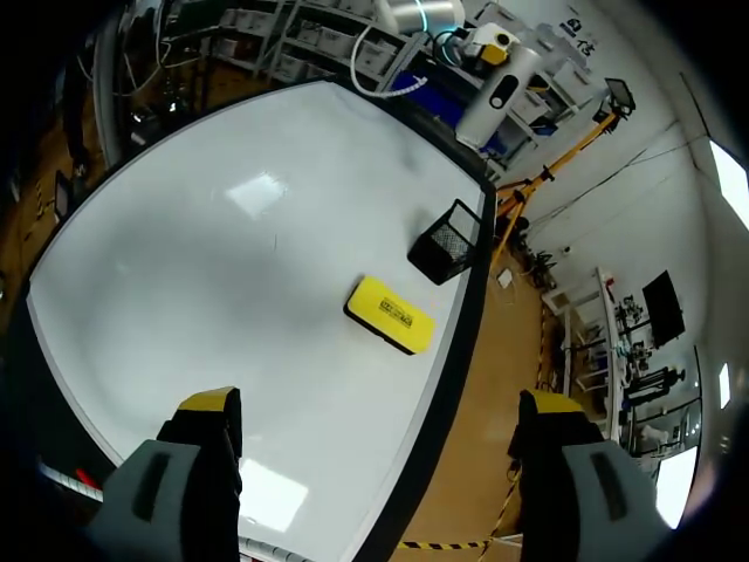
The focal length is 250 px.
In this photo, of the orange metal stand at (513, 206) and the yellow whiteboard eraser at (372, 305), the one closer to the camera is the yellow whiteboard eraser.
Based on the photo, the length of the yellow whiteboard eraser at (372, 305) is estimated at 11.2 cm.
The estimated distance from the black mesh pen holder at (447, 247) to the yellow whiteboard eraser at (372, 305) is 13.3 cm.
